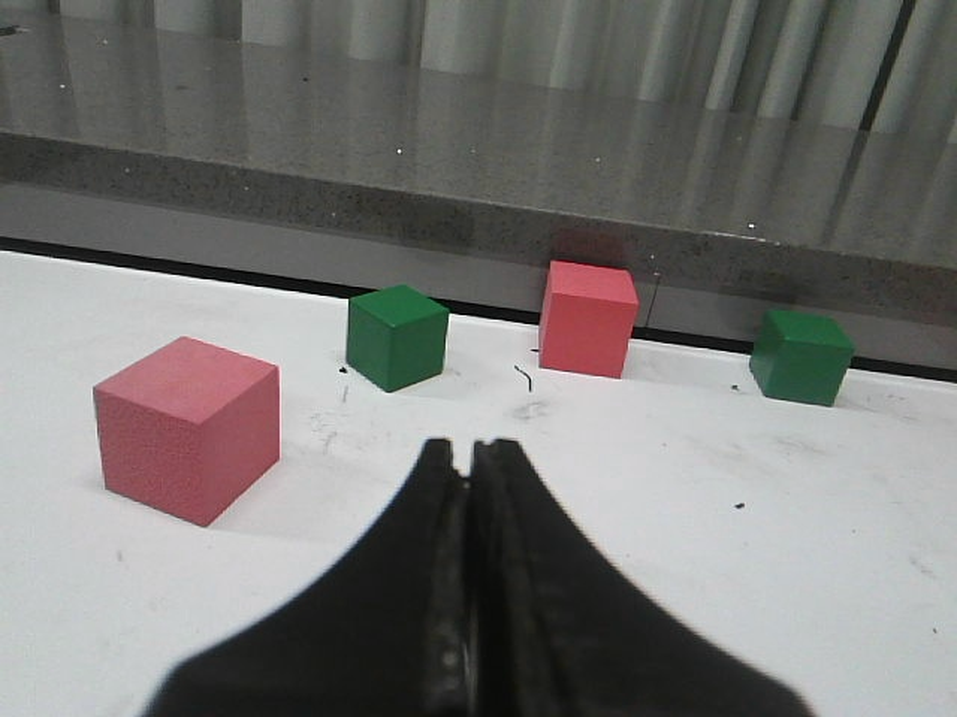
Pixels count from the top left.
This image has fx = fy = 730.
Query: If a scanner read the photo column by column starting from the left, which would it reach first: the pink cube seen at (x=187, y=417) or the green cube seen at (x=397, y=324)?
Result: The pink cube.
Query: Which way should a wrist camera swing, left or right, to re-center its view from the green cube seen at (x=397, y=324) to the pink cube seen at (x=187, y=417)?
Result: Left.
